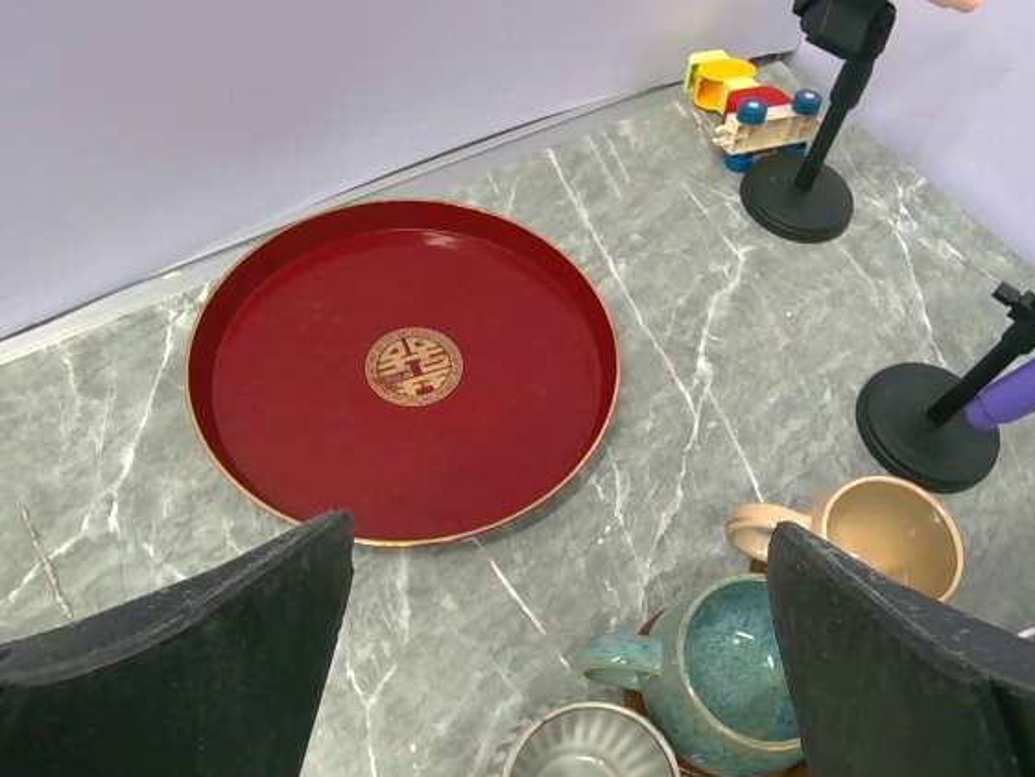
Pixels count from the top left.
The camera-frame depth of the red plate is 53.6 cm.
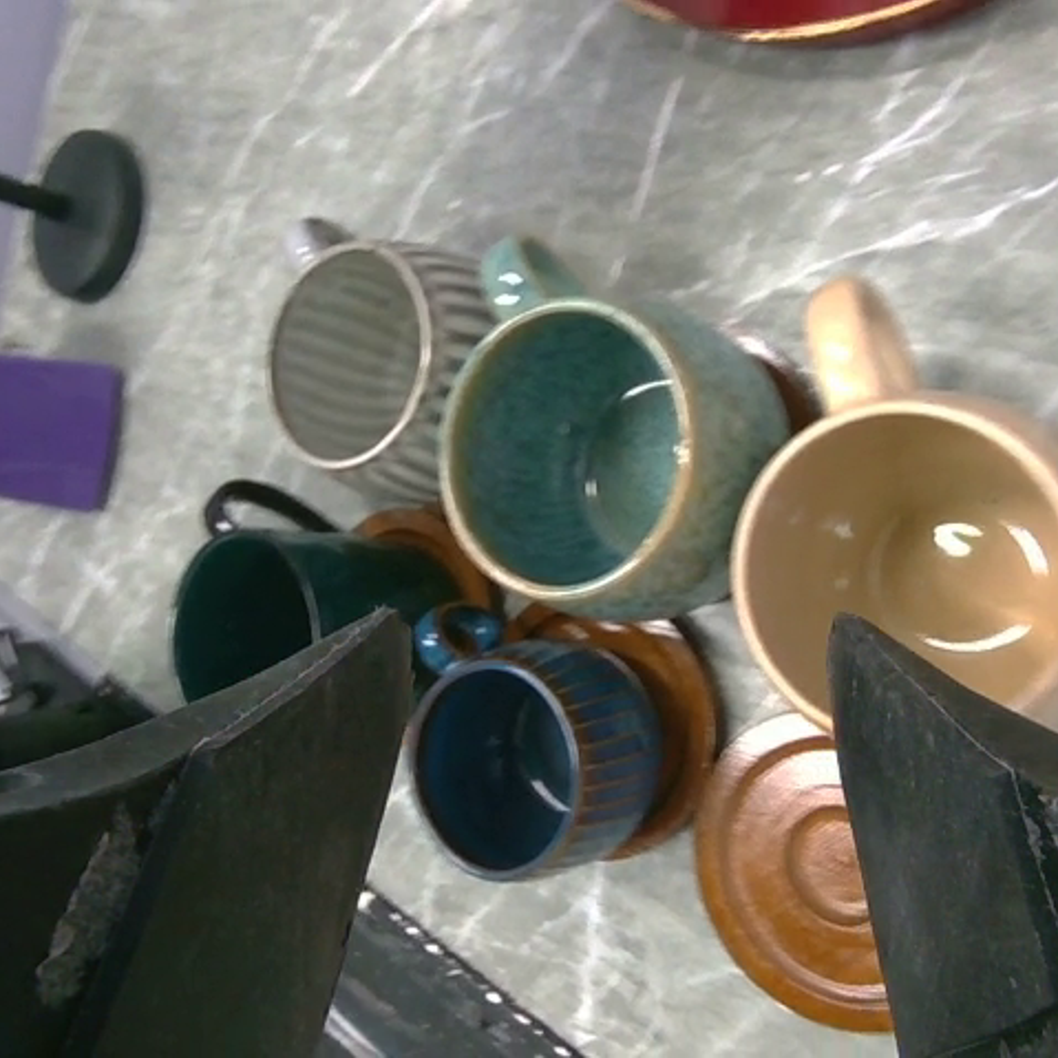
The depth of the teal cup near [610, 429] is 33.8 cm.
